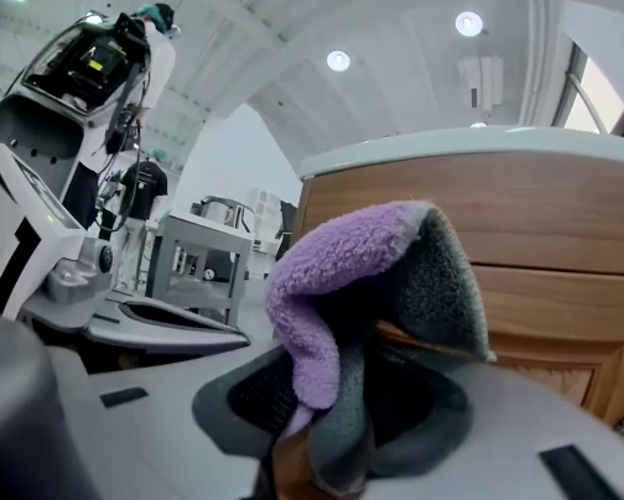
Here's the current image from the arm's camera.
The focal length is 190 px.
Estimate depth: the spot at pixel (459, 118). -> About 125.7in.
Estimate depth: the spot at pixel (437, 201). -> About 3.9in.
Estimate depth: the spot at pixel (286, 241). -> About 61.7in.
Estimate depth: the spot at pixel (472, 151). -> About 3.4in.
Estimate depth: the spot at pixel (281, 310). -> About 2.6in.
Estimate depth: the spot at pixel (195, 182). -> About 101.1in.
